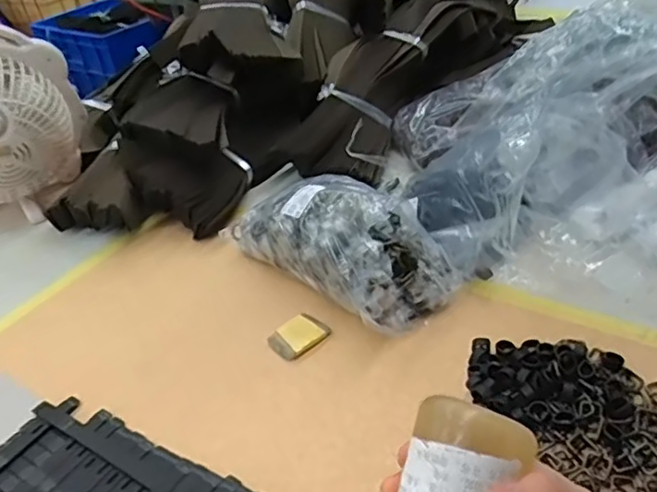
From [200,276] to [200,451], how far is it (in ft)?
0.884

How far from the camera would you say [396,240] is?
2.160 ft

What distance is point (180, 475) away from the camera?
1.677 feet

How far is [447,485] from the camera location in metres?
0.296

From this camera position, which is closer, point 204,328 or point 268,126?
point 204,328

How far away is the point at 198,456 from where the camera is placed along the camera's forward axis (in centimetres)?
53.5

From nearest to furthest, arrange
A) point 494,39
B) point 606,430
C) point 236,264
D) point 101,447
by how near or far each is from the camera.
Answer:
point 606,430
point 101,447
point 236,264
point 494,39

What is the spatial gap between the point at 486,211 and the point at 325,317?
206mm

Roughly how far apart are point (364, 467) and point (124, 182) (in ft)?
1.808

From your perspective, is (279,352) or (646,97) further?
(646,97)

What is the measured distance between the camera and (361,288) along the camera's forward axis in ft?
1.968

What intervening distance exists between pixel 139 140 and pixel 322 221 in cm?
37.8

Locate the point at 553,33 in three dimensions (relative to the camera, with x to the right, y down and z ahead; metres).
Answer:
(0.305, -0.289, 0.800)

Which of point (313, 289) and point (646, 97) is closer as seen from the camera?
point (313, 289)

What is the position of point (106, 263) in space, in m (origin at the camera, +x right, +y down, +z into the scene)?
(-0.298, 0.024, 0.809)

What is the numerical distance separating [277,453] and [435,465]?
0.259 m

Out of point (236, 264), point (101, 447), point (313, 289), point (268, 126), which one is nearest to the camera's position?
point (101, 447)

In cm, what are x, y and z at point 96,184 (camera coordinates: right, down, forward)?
(-32.8, -8.8, 85.4)

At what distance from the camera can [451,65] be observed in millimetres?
1055

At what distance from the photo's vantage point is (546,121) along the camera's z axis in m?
0.693

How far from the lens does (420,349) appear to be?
1.960ft

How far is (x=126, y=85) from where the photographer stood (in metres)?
1.047

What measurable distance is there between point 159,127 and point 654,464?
2.429 ft
